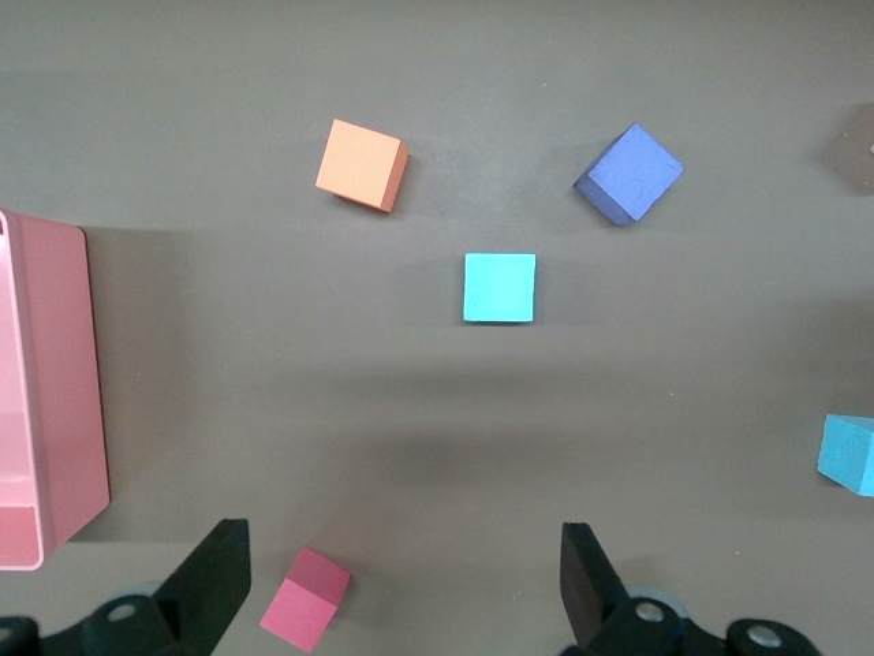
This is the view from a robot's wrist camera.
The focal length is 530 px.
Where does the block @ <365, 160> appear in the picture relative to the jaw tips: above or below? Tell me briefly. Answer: The block @ <365, 160> appears above the jaw tips in the picture.
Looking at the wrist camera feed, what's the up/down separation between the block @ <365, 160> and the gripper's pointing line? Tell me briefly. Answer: Target offset 18.4 cm up.
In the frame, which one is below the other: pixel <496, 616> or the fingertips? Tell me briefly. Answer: In the frame, pixel <496, 616> is below the fingertips.
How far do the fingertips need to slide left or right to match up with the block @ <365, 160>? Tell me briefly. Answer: 5.5 cm left, roughly.
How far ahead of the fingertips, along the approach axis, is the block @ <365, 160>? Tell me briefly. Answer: Estimated 30.2 cm.
